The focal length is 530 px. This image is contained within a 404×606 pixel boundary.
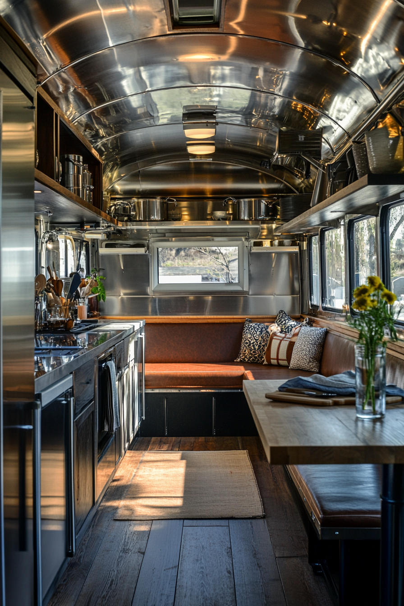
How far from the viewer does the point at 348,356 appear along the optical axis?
400 centimetres

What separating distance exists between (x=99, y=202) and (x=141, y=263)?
1.67m

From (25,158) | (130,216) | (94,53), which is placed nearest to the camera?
(25,158)

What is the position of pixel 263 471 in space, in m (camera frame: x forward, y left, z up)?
(3.80, -0.45, -1.21)

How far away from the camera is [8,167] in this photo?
158 cm

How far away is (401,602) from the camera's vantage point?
1638mm

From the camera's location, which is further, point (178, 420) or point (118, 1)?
point (178, 420)

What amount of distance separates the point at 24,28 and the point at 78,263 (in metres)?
2.98

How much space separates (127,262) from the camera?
19.5 ft

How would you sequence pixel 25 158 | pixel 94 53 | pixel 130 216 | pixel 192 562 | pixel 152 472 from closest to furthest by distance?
pixel 25 158 < pixel 192 562 < pixel 94 53 < pixel 152 472 < pixel 130 216

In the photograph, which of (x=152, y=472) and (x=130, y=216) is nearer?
(x=152, y=472)

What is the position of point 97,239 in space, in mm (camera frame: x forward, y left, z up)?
(5902, 1169, 712)

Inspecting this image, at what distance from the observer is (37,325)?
3354 mm

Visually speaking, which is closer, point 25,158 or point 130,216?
point 25,158

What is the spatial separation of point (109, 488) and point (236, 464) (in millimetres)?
960

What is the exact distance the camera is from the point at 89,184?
3738 mm

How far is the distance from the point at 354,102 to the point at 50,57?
6.36 feet

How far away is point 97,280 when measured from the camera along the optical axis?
19.0 feet

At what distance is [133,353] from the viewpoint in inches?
167

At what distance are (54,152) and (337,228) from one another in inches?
111

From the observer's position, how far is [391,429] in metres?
1.67

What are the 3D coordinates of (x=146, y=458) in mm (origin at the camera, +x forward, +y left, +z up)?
(4094, 431, -1205)

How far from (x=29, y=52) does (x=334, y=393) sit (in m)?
1.66
